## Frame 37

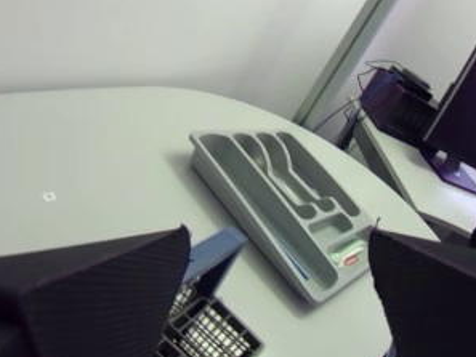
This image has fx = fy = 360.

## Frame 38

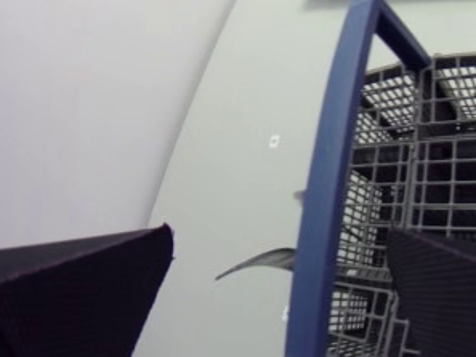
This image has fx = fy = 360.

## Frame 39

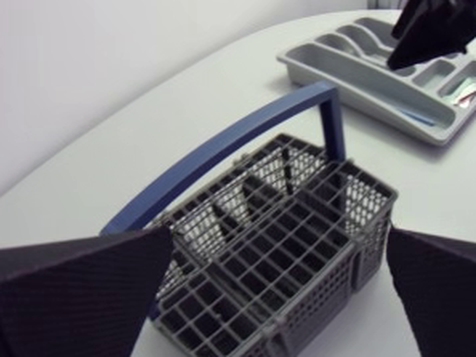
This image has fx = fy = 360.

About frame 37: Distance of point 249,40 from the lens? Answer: 98.8 centimetres.
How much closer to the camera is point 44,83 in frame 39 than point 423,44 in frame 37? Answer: 120.2 centimetres.
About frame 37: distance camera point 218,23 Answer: 85.4 centimetres.
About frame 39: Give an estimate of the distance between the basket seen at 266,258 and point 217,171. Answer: 28.0 centimetres.
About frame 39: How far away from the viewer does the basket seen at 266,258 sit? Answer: 27.7 centimetres.
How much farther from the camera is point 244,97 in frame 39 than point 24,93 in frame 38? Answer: 15.5 centimetres.
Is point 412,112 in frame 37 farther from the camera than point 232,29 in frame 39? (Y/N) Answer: Y.
